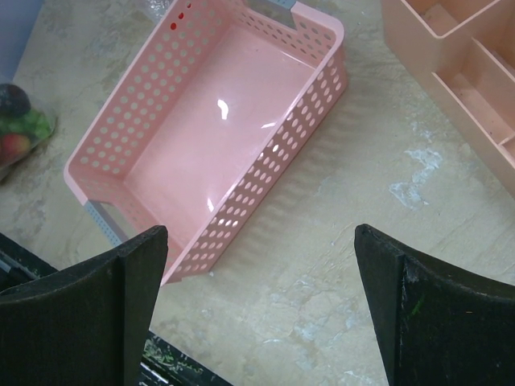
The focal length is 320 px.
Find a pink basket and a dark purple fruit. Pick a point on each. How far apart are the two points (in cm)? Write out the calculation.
Pink basket: at (228, 88), depth ≈ 40.4 cm
Dark purple fruit: at (14, 104), depth ≈ 48.6 cm
Offset in the image plane ≈ 34.2 cm
Depth offset = 48.6 − 40.4 = 8.2 cm
Total distance = √(offset in the image plane² + depth offset²) = √(34.2² + 8.2²) = 35.2 cm
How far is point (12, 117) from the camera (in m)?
0.495
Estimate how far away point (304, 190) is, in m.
0.340
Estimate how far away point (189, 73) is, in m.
0.417
